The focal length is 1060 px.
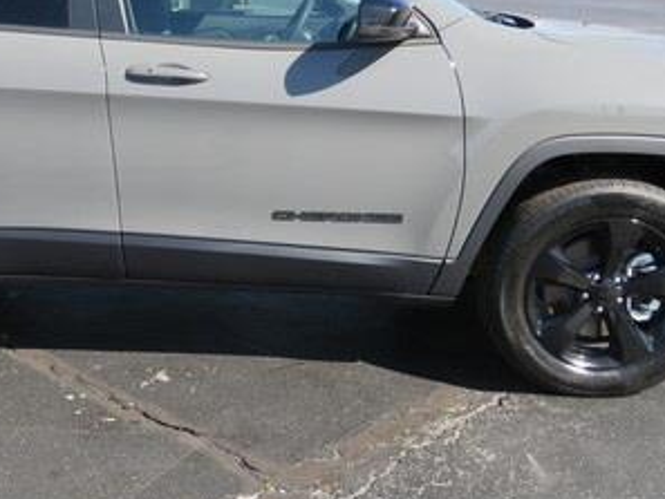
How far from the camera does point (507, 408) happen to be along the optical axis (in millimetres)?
3866

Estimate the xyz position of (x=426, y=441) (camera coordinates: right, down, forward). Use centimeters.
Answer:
(30, 62, 358)

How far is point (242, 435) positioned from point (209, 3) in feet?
4.90

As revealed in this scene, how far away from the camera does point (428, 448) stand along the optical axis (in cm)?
354

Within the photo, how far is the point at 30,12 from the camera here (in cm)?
349

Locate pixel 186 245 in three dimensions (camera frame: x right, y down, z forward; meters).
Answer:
(-0.50, -0.01, 3.63)

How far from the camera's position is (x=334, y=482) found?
3296 millimetres

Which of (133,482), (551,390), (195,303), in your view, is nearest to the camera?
(133,482)

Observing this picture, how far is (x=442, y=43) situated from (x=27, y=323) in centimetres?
211

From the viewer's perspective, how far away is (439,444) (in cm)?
358

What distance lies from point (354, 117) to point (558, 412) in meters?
1.27

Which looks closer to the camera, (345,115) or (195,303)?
(345,115)

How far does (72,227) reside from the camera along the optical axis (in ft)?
11.9

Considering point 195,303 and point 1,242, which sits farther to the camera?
point 195,303

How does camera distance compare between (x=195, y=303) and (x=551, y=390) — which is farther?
(x=195, y=303)

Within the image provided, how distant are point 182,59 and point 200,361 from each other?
1.24 meters

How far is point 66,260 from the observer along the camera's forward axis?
366cm

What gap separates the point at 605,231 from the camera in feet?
12.5

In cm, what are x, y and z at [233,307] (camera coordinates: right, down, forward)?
(-44, 26, 467)

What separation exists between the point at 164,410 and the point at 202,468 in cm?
42

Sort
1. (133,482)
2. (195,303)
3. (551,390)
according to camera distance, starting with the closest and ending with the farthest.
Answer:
(133,482)
(551,390)
(195,303)

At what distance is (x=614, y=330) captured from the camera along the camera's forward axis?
153 inches

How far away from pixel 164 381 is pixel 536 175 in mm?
1518
